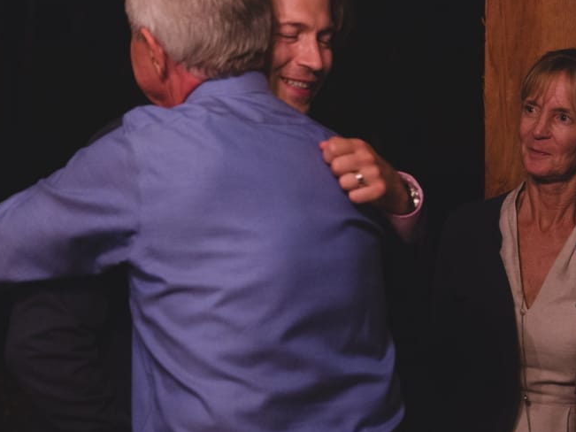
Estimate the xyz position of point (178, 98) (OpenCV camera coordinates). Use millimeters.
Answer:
(-195, -208, 2103)

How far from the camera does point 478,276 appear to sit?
3240 millimetres

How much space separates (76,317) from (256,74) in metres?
0.53

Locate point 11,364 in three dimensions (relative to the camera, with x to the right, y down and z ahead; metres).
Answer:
(-0.47, 0.25, 2.03)

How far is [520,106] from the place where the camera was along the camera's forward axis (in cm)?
326

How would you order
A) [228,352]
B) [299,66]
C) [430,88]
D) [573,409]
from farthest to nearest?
[430,88], [573,409], [299,66], [228,352]

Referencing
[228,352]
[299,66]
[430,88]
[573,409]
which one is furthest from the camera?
[430,88]

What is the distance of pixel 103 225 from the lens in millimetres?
1918

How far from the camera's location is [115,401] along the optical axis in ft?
6.84

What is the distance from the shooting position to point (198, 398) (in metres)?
1.95

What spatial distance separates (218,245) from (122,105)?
19.5 feet

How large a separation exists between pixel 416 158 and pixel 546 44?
398 centimetres

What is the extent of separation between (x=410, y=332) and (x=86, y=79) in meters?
3.64

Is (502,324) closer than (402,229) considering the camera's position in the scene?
No

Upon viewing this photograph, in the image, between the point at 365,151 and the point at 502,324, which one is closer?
the point at 365,151

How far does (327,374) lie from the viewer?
200 centimetres

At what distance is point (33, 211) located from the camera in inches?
76.2

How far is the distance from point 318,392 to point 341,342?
0.10 metres

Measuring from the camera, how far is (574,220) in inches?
126

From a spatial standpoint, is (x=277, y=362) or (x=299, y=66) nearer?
(x=277, y=362)

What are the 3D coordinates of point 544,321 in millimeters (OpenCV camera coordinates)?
(686, 283, 3116)

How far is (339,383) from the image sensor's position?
2028 mm

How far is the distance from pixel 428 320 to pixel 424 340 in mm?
496
